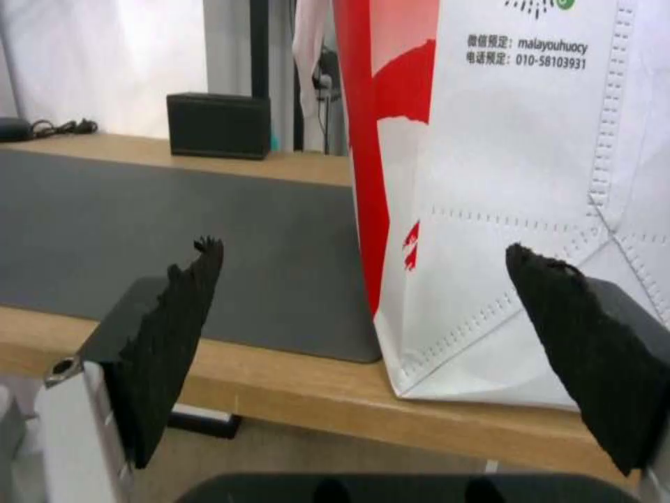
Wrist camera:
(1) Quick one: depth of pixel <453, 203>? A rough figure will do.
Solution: Roughly 19 centimeters from the viewpoint.
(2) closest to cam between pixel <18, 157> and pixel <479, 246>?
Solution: The nearer one is pixel <479, 246>.
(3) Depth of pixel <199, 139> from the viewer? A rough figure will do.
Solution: Close to 72 centimeters.
